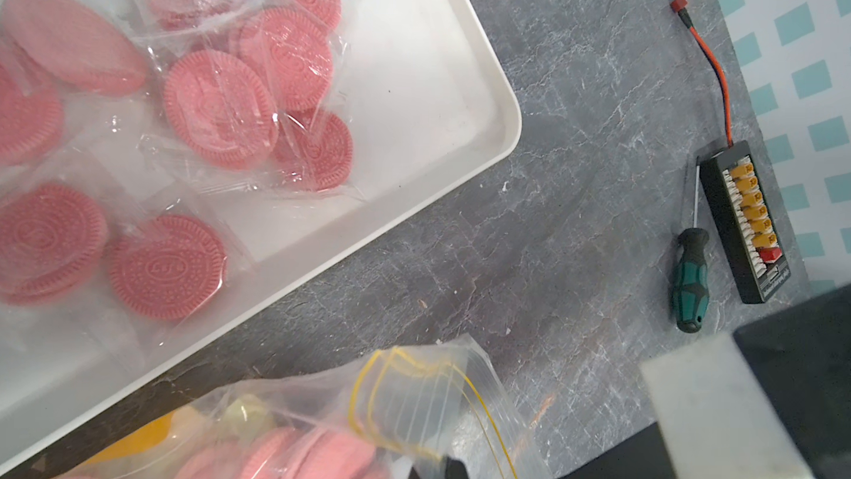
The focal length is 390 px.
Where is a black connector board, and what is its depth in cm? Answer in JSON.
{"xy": [732, 188], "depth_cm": 37.7}
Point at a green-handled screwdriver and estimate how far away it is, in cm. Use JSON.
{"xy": [689, 291], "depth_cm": 33.3}
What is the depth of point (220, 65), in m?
0.171
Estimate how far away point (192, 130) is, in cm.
17.6
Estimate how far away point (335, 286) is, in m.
0.219
